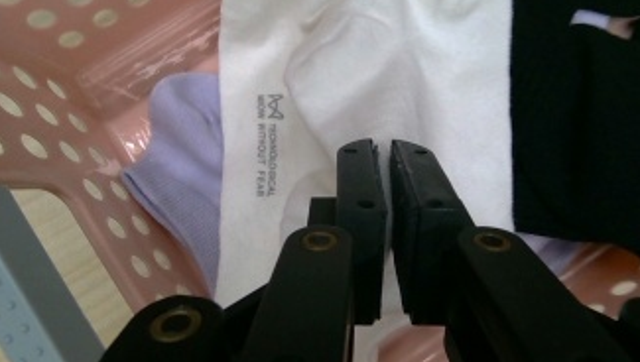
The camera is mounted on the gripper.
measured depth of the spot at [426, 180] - 9.3 cm
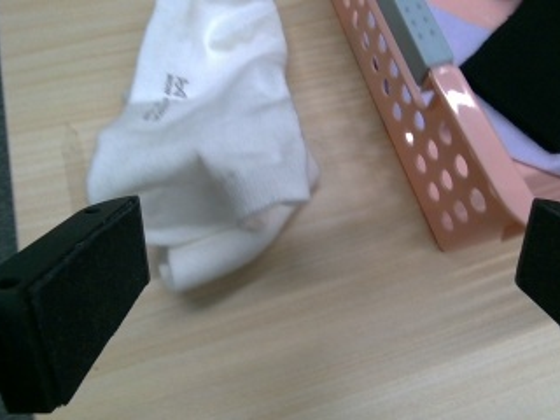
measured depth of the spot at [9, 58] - 22.2 cm
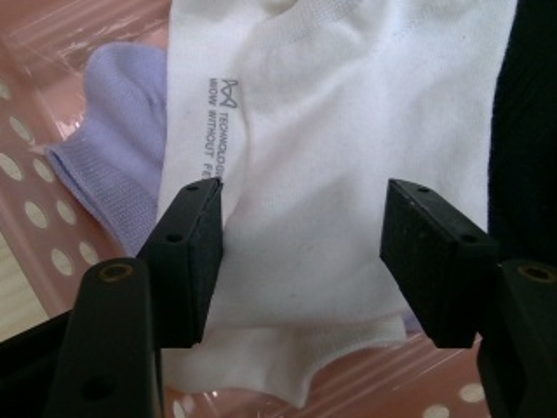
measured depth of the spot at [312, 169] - 11.6 cm
